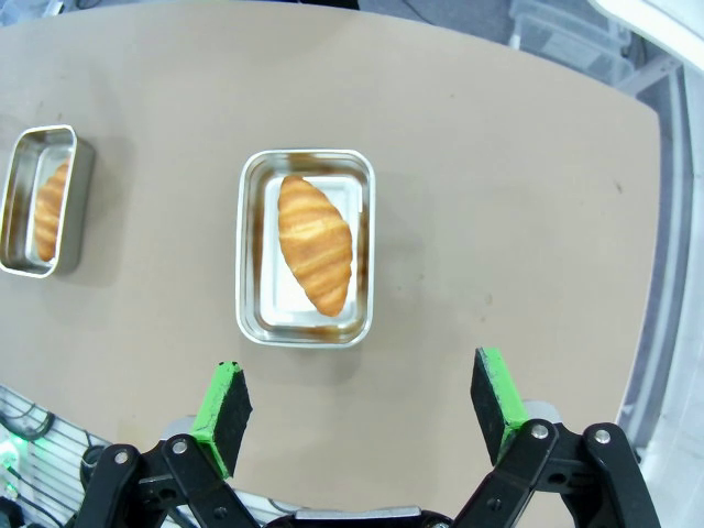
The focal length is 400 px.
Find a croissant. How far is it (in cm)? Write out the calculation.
Position in the image: (314, 231)
Edge pixels: (312, 185), (320, 312)
Size in the image = sqrt((320 - 312)^2 + (312 - 185)^2) = 127 px
True size: about 12.6 cm
Depth = focal length * true size / size in the image = 400 * 12.6 / 127 = 39.7 cm
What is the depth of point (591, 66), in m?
1.34
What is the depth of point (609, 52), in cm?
125.4
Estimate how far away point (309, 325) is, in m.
0.41
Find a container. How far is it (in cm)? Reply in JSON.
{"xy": [277, 314], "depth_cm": 41.6}
